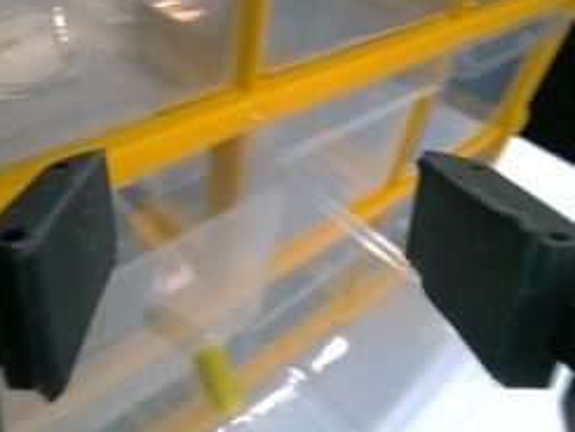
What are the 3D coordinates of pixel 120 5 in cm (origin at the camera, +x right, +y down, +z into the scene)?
(-4.0, -5.0, 11.9)

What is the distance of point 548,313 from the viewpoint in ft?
0.286

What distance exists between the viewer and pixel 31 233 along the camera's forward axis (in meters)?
0.074

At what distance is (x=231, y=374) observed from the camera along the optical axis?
0.296m

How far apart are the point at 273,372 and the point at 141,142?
0.229 meters

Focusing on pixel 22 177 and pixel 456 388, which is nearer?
pixel 22 177

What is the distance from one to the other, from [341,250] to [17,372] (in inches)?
8.54

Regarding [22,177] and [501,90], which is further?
[501,90]

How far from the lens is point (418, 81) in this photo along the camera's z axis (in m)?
0.232

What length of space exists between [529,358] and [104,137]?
0.110 m

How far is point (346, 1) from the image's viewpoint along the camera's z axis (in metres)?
0.180

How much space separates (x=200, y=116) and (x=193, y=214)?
0.150ft

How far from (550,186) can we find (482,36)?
0.352 m

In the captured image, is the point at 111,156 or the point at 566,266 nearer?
the point at 566,266

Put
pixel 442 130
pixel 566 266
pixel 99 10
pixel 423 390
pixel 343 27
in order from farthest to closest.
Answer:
pixel 423 390
pixel 442 130
pixel 343 27
pixel 99 10
pixel 566 266

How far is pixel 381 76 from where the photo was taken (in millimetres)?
207

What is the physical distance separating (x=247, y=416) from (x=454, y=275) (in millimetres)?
234

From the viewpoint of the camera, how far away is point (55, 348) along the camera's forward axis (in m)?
0.079

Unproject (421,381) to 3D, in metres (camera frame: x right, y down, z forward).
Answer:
(0.087, 0.110, 0.345)

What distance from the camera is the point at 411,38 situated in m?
0.214

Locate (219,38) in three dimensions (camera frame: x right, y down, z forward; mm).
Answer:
(-20, -51, 146)

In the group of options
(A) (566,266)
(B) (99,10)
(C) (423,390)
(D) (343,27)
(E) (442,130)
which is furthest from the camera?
(C) (423,390)

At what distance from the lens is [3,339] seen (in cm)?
7.4
